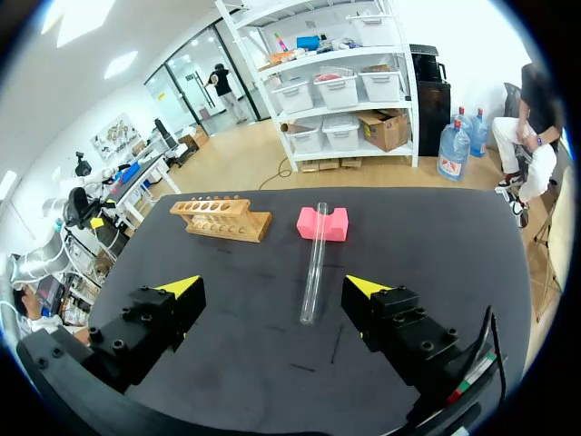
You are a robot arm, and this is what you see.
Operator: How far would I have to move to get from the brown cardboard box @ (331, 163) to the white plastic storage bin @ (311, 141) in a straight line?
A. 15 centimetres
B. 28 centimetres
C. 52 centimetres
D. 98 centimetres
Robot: B
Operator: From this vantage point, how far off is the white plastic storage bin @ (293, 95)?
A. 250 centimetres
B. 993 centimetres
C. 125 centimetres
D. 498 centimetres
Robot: C
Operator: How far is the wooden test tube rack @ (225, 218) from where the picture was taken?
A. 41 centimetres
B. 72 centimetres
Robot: A
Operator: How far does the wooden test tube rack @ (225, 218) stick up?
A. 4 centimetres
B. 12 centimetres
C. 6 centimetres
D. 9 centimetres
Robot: D
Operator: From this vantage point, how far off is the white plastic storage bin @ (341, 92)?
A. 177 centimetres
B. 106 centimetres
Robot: B
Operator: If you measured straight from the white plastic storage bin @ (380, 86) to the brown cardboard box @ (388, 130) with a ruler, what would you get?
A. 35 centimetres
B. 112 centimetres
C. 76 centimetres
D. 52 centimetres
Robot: A
